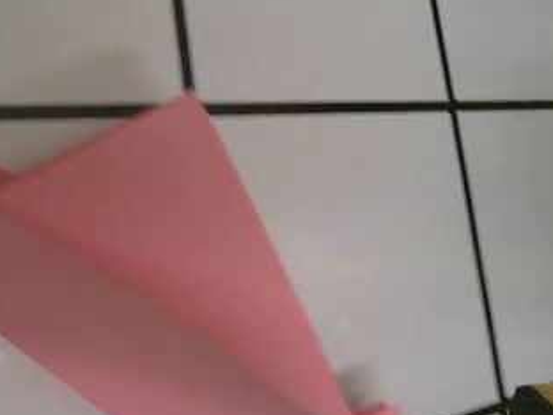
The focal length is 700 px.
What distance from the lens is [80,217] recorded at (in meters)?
0.166

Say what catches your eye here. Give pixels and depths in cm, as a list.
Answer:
- paper plane (167,281): 17.5 cm

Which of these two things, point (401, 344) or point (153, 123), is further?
point (401, 344)

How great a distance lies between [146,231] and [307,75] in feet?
0.235

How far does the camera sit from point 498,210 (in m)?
0.248

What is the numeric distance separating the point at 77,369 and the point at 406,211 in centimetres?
11.3

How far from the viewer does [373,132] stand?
8.71 inches

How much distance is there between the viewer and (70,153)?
16.7cm

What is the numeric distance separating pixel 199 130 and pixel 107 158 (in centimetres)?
2.6

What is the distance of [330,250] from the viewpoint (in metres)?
0.207

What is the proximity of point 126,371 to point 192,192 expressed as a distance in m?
0.047

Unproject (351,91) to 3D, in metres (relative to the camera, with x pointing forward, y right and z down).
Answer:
(0.219, 0.023, -0.036)

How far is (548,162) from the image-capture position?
0.873 feet

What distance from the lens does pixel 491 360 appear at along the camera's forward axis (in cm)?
23.6

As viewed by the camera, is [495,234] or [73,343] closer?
[73,343]

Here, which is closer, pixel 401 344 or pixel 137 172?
pixel 137 172

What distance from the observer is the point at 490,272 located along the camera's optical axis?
0.241 m

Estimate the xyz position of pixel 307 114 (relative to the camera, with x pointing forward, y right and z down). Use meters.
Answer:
(0.210, 0.009, -0.028)
